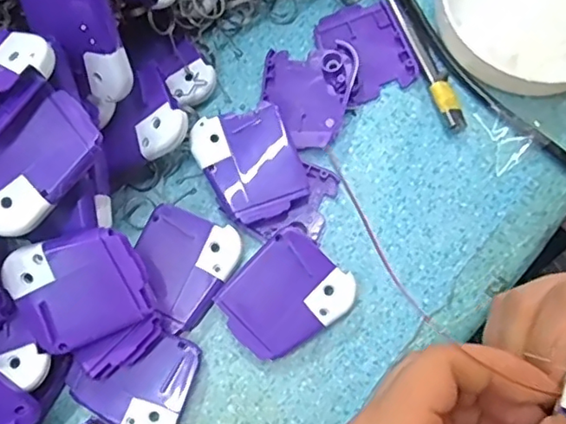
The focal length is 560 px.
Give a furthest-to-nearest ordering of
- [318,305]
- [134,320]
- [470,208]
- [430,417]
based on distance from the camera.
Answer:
[470,208], [318,305], [134,320], [430,417]

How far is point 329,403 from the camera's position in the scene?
288 mm

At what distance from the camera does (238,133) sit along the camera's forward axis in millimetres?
303

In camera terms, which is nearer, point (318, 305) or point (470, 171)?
point (318, 305)

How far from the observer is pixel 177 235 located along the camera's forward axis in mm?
299

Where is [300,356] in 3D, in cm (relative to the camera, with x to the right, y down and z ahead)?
(0.9, 7.6, 29.4)

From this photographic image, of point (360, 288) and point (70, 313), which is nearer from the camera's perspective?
point (70, 313)

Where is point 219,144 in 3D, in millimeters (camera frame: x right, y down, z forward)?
(-34, -36, 302)

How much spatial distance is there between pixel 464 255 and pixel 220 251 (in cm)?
13.1

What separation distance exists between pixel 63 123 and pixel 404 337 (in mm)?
198

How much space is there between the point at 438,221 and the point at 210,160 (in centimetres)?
12.9

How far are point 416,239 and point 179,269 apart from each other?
5.09 inches

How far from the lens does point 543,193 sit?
0.318 metres

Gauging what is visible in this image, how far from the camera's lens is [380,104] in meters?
0.330

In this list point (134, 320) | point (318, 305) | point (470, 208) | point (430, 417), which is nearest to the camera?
point (430, 417)

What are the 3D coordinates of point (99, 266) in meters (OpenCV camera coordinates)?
(-0.083, 0.025, 0.252)

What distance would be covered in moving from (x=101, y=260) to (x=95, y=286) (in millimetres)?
13

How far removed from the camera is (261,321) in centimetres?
28.6

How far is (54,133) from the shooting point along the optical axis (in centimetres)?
24.0

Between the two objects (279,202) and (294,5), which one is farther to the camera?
(294,5)

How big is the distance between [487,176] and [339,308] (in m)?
0.114

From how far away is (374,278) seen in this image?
1.002ft

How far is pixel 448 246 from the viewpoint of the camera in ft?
1.019
